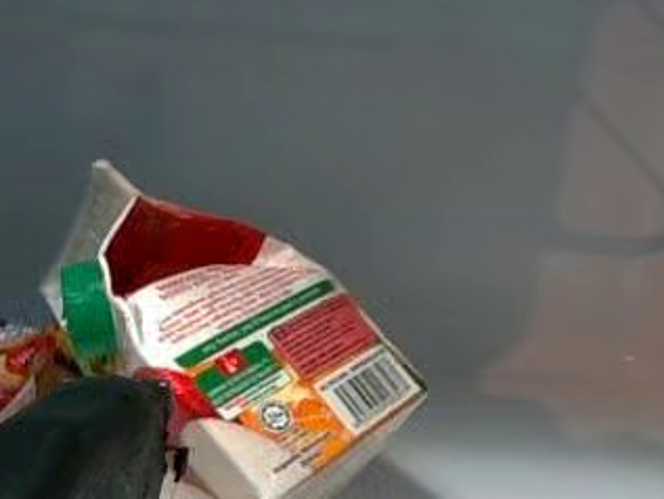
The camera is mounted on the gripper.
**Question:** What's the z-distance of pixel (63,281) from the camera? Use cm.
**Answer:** 25.4 cm, roughly.

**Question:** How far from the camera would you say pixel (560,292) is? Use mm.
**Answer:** About 378 mm.

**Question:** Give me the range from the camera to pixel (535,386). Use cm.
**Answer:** It's about 35.8 cm away.

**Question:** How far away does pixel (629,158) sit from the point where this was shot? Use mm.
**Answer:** Roughly 355 mm.

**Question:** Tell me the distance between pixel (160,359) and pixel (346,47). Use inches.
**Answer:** They're about 6.9 in apart.

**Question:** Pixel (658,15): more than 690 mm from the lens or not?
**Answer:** no

